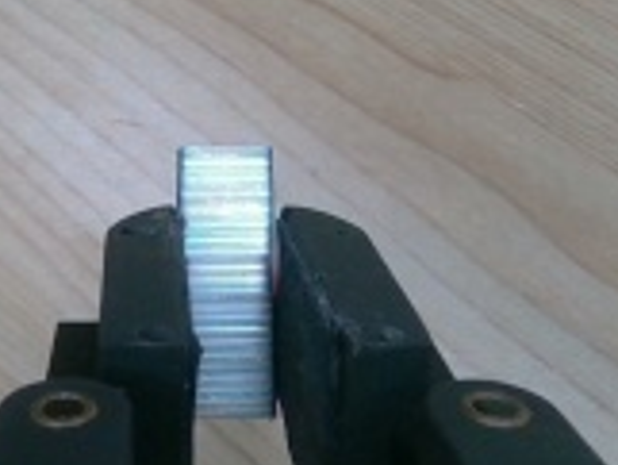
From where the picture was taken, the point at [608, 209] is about 164 millimetres away.
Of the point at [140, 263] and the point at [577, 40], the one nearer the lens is the point at [140, 263].
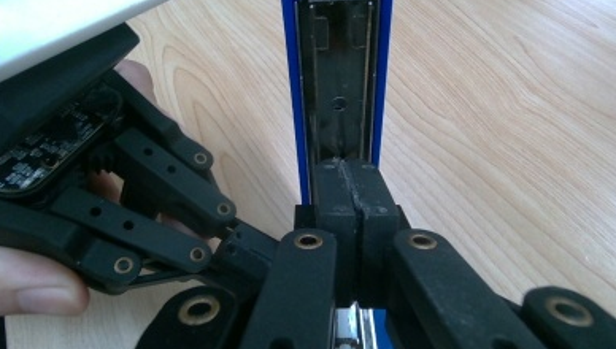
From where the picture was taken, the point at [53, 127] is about 107 millimetres away.
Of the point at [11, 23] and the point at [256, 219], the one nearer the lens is the point at [11, 23].
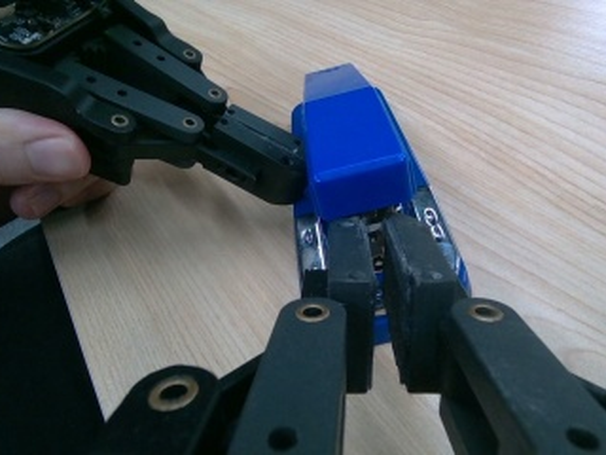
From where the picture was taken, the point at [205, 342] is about 155 millimetres away.
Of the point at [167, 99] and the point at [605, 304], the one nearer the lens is the point at [605, 304].
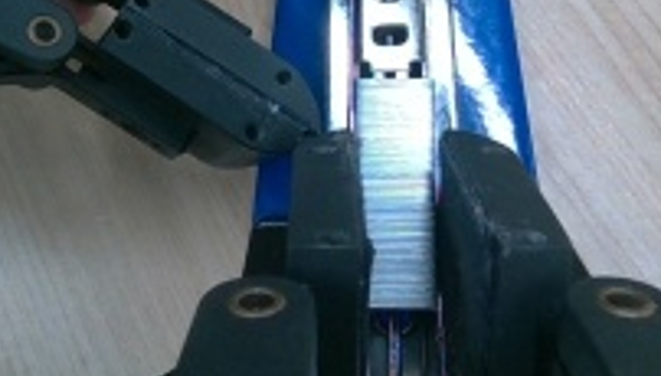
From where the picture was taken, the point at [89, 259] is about 155 millimetres away.
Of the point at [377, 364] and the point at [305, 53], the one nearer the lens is the point at [377, 364].
